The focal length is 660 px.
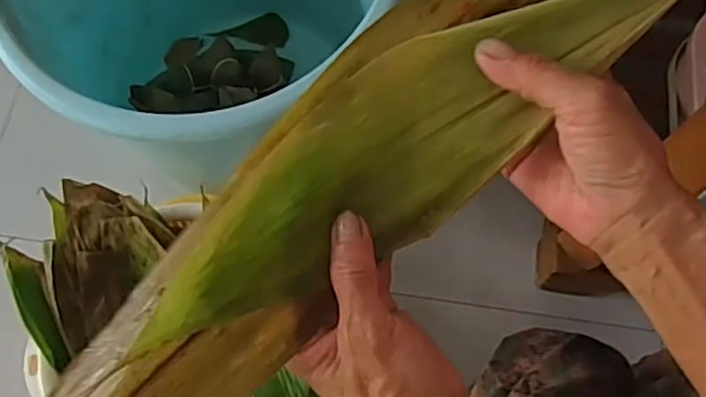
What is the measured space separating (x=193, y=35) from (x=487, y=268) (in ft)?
1.89

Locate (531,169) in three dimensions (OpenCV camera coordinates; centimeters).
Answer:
(9.0, -1.5, 33.4)

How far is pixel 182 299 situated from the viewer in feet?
0.93

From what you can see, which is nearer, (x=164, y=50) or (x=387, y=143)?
(x=387, y=143)

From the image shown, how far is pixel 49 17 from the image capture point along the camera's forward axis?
0.60 metres

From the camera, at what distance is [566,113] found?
294 millimetres

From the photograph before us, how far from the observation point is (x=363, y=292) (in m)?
0.29

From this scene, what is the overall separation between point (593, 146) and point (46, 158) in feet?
2.30

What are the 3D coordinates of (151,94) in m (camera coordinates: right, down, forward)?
(-0.229, -0.118, 0.757)

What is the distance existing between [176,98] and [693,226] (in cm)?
60.9

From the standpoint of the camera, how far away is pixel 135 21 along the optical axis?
74.7cm

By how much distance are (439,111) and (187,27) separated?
606mm

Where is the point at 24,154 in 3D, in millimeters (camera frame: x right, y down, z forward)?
(-396, -52, 801)

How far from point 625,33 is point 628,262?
0.353 ft

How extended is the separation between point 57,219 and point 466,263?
0.66m

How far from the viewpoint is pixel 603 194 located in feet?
0.99

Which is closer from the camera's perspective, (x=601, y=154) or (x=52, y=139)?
(x=601, y=154)

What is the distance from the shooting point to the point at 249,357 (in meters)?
0.29

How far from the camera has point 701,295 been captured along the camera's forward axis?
29.2 centimetres

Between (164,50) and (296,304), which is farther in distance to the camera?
(164,50)

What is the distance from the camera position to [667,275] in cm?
29.7
